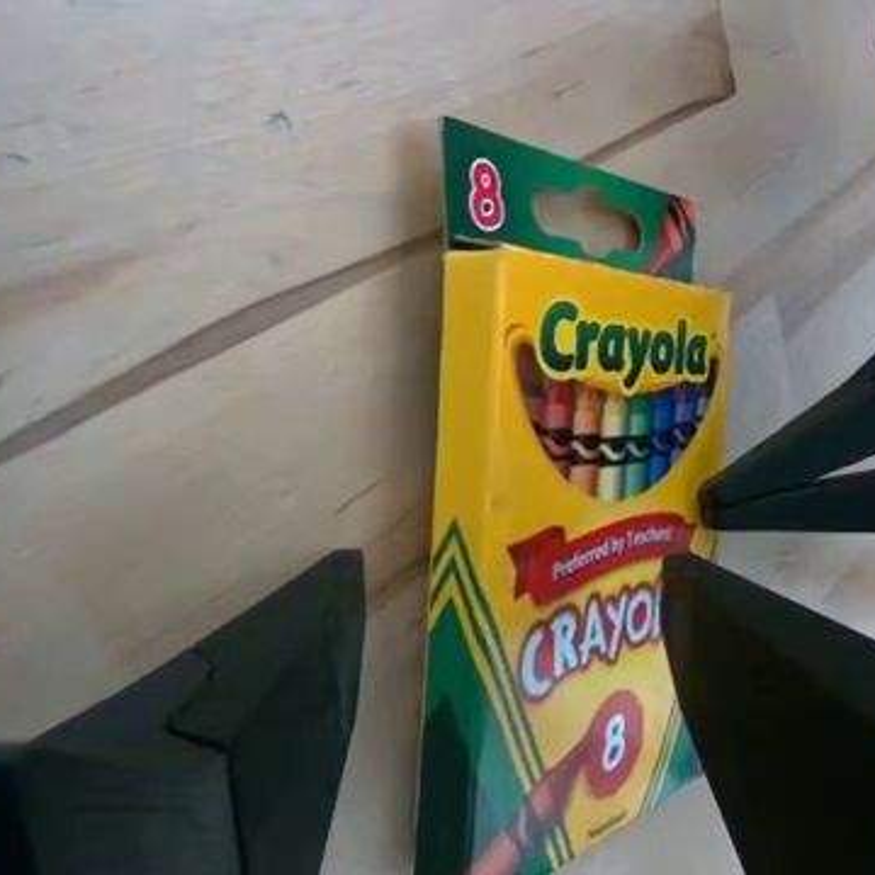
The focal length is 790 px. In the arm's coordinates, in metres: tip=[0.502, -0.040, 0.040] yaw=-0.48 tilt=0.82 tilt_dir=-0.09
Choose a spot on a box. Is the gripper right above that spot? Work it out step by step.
Box: pixel (569, 584)
Going straight down, the gripper lands at: (492, 577)
Offset right in the image: about 0.018 m
Offset up in the image: about -0.004 m
Image right, in the arm's axes = (cos(yaw), sin(yaw)) = (cos(-0.48), sin(-0.48)) = (0.887, -0.462)
Image up, in the arm's axes = (-sin(yaw), cos(yaw)) = (0.462, 0.887)
Move = offset right * image right + offset up * image up = 0.018 * (0.887, -0.462) + (-0.004) * (0.462, 0.887) = (0.014, -0.012) m
New position = tip + move = (0.502, -0.040) + (0.014, -0.012) = (0.516, -0.052) m
Distance to move = sqrt(0.014^2 + (-0.012)^2) = 0.018 m
Lined up (within 0.02 m)? 0.018 < 0.02, so yes
